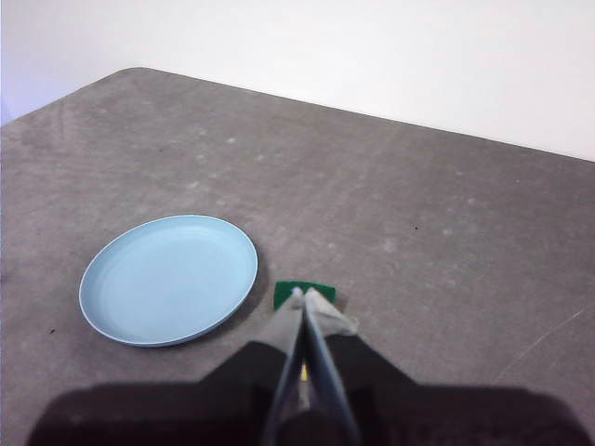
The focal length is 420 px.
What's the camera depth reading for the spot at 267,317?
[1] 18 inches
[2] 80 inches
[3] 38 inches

[1] 18 inches

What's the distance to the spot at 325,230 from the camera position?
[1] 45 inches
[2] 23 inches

[2] 23 inches

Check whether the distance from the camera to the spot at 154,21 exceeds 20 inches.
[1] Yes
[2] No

[1] Yes

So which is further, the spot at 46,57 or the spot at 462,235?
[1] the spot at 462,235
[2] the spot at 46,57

[2] the spot at 46,57

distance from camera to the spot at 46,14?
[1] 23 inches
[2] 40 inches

[2] 40 inches

